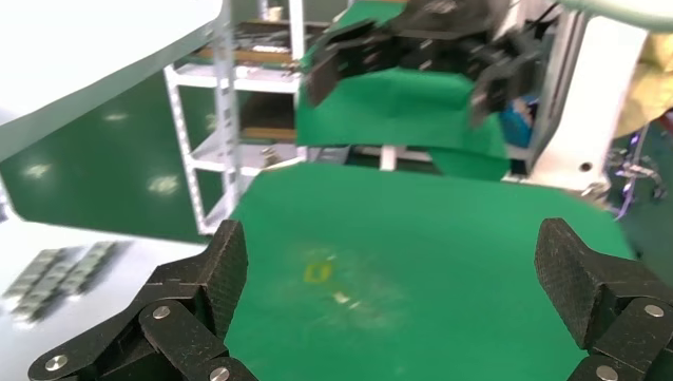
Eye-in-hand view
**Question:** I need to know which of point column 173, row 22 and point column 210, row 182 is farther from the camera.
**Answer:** point column 210, row 182

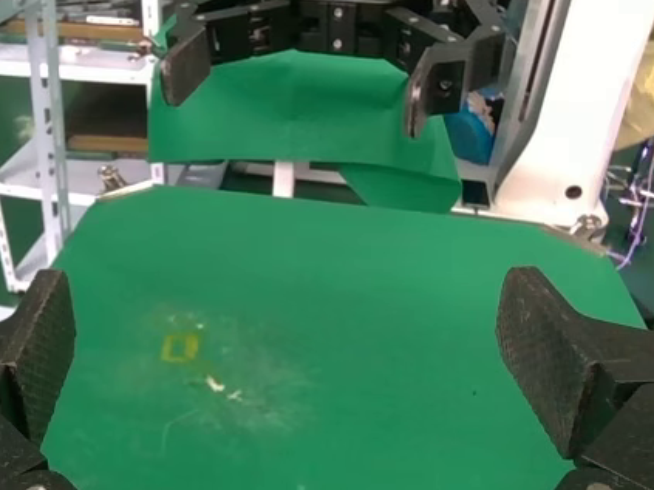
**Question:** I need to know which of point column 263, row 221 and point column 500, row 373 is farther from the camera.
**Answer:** point column 263, row 221

